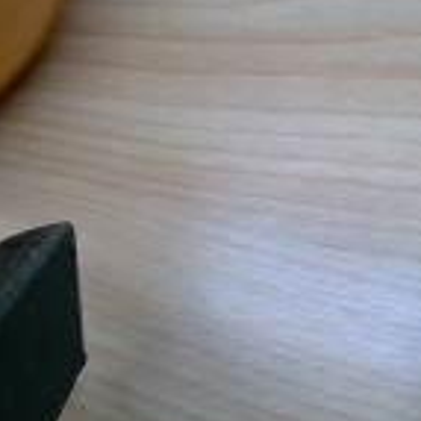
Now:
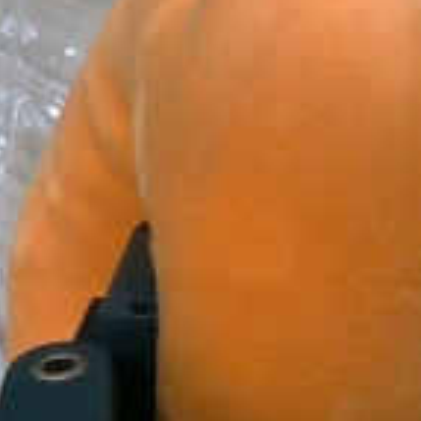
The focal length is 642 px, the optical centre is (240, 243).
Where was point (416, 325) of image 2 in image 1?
out of view
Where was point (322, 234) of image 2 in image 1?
out of view
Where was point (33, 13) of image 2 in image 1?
out of view
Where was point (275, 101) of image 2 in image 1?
out of view
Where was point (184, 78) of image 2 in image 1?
out of view
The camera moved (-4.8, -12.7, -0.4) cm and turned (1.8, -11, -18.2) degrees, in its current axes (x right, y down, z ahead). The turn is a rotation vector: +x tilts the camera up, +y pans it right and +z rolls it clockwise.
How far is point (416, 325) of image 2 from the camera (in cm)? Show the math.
Same point in image 1: out of view, so can't triangulate
Estimated depth ≈ 6.6 cm
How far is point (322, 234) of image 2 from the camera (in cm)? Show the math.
Same point in image 1: out of view, so can't triangulate
Estimated depth ≈ 6.7 cm
